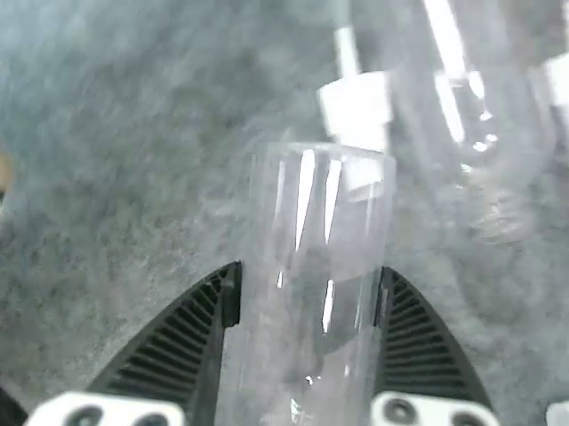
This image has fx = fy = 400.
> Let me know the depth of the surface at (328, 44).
14.9 centimetres
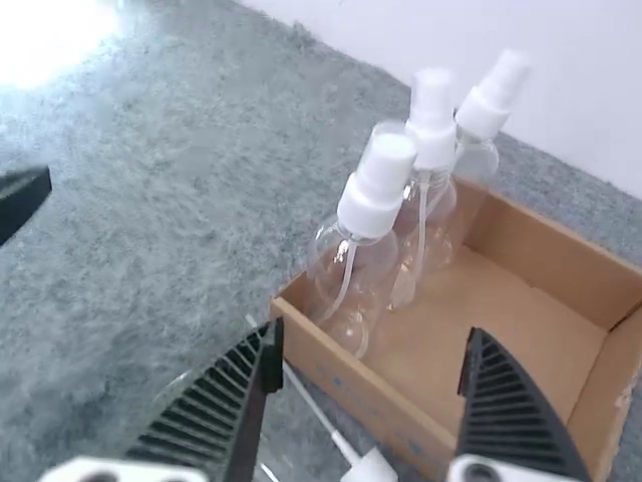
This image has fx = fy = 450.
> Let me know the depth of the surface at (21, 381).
26.2 centimetres
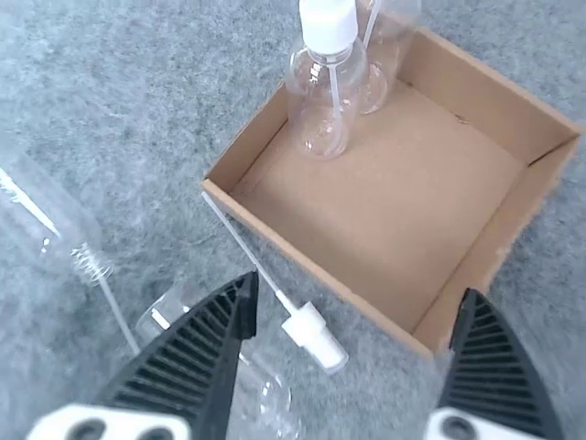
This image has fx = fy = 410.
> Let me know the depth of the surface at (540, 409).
8.0 centimetres
